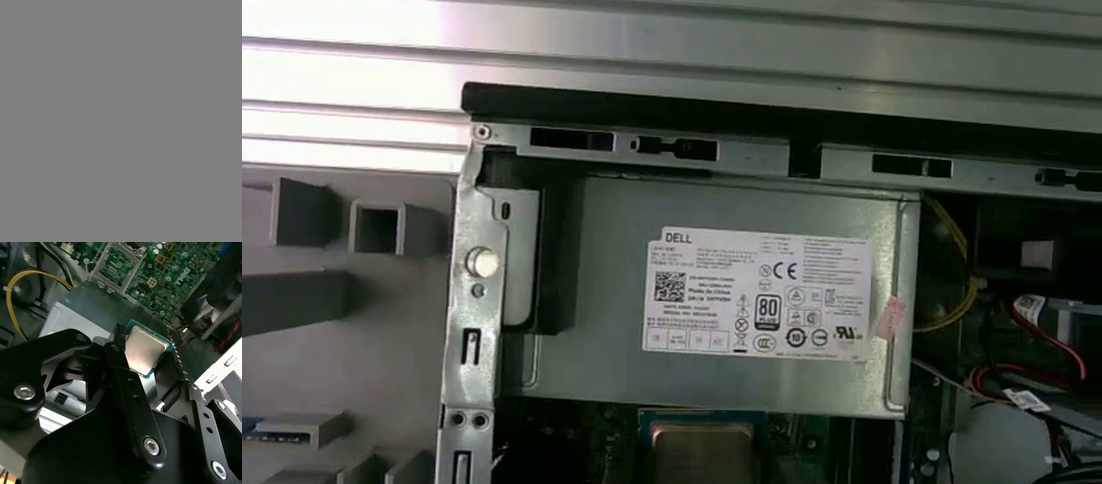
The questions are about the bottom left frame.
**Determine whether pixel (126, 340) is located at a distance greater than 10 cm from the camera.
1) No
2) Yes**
2

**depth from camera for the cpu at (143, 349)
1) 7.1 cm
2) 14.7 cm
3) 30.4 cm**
2

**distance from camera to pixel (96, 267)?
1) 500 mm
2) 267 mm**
2

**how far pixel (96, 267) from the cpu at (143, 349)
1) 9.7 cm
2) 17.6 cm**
2

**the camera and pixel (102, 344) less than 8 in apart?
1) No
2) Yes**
2

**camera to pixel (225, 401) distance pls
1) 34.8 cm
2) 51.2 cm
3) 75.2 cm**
1

